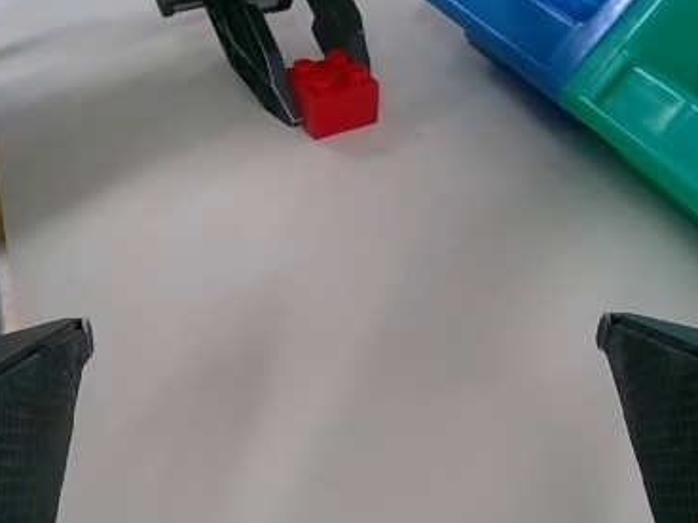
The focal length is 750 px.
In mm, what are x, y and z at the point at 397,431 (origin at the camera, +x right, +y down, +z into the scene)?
(13, 46, 202)

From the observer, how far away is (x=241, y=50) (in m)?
0.327

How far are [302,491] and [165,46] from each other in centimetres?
26.8

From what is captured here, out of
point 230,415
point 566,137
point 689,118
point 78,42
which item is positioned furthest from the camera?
point 78,42

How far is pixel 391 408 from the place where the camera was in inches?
8.18

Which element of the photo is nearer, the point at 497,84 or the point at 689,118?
the point at 689,118

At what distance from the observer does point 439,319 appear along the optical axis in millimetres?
234

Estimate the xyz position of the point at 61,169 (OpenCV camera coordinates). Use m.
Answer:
(-0.116, -0.037, 0.297)

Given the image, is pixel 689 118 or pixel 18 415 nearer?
pixel 18 415

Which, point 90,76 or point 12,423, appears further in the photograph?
point 90,76

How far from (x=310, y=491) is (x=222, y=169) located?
151 mm

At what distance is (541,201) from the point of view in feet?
0.919

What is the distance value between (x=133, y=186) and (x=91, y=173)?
0.021 m

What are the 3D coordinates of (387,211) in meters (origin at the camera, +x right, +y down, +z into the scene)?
(0.014, -0.018, 0.278)

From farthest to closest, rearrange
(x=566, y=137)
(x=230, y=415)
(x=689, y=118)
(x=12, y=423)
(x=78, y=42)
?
(x=78, y=42)
(x=566, y=137)
(x=689, y=118)
(x=230, y=415)
(x=12, y=423)

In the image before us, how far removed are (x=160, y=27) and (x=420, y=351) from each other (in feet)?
0.852

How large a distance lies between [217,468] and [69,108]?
20.8 centimetres

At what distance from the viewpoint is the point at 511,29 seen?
31.6cm

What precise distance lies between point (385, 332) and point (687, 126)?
0.404ft

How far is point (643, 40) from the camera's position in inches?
10.88

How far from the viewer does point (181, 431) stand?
0.656 feet

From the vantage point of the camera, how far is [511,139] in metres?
0.314

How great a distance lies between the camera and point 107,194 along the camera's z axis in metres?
0.284
